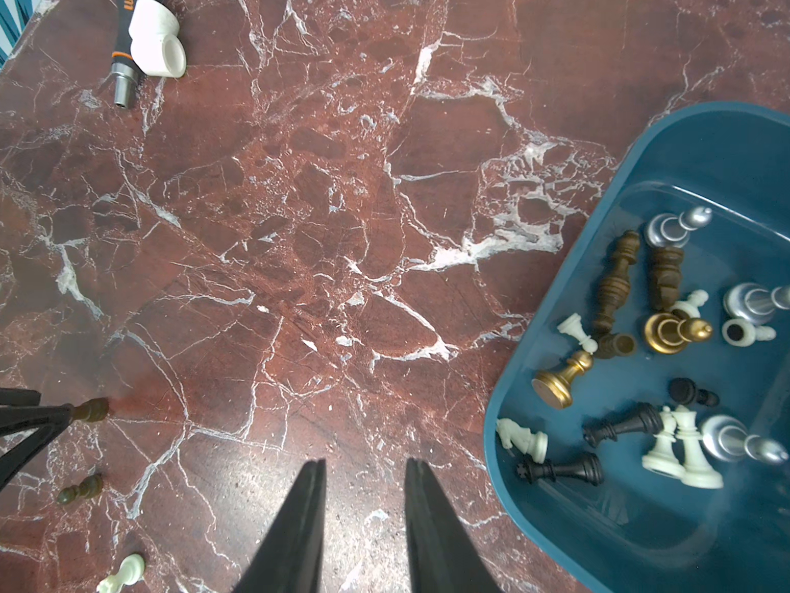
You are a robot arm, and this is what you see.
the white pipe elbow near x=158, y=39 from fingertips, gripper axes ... 19.1 cm to the left, then 13.2 cm up, then 31.1 cm forward
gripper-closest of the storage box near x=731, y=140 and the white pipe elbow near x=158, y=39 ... storage box
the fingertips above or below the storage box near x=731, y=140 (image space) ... below
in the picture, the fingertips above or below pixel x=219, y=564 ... above
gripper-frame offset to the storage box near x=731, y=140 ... 21.6 cm to the right, then 6.7 cm up, then 15.5 cm forward
